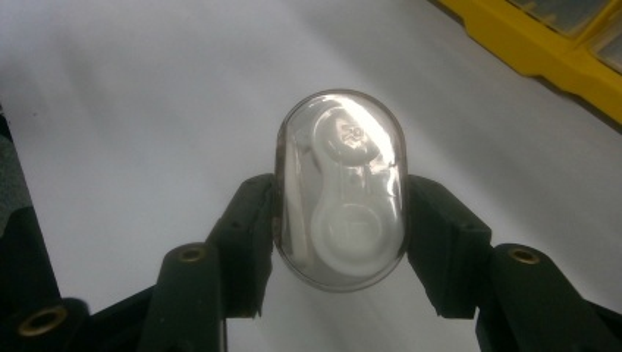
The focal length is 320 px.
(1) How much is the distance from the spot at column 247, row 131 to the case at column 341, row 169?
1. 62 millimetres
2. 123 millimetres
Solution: 2. 123 millimetres
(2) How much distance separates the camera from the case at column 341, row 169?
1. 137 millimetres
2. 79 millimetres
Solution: 2. 79 millimetres
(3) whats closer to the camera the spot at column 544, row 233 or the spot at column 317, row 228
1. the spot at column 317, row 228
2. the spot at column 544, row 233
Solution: 1. the spot at column 317, row 228
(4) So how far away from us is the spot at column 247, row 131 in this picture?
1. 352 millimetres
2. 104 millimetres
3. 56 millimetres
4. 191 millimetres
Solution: 4. 191 millimetres
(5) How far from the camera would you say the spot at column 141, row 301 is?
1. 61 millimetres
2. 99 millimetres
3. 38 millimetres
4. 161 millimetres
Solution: 1. 61 millimetres
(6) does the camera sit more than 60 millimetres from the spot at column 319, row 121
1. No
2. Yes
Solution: 2. Yes
